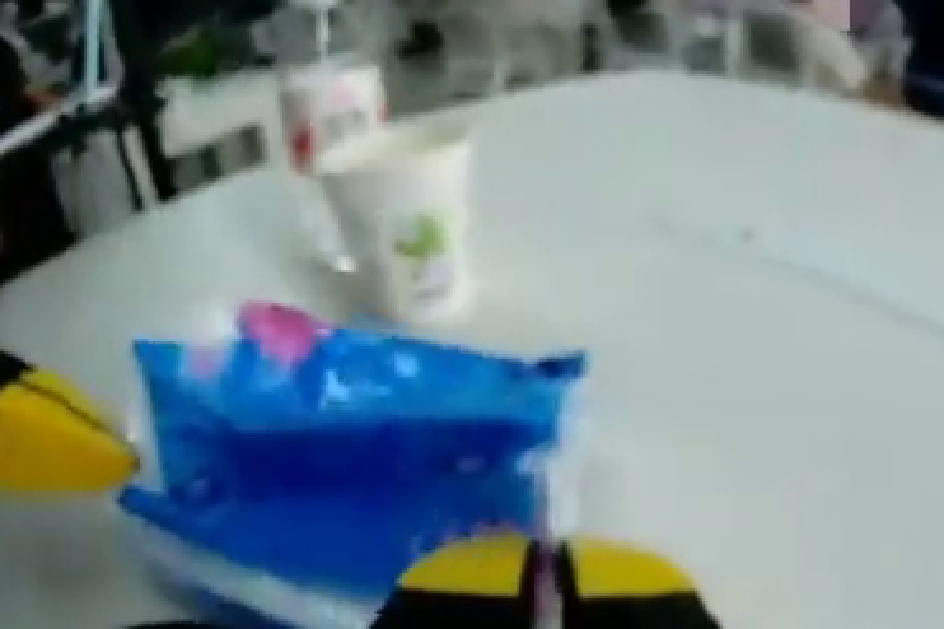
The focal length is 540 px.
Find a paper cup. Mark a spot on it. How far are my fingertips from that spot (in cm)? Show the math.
Where the fingertips would meet: pixel (581, 518), depth ≈ 12.8 cm
Paper cup: pixel (398, 179), depth ≈ 20.3 cm
Ahead = object depth - fingertip depth = 20.3 - 12.8 = 7.5 cm
Right of the fingertips ≈ -6.5 cm
Down from the fingertips ≈ -10.1 cm
Distance = sqrt(ahead^2 + right^2 + down^2) = sqrt(7.5^2 + (-6.5)^2 + (-10.1)^2) = 14.2 cm
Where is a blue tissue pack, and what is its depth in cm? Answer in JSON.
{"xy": [329, 454], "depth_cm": 12.9}
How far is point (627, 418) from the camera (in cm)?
18.5
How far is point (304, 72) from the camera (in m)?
0.244
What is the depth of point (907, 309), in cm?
22.4
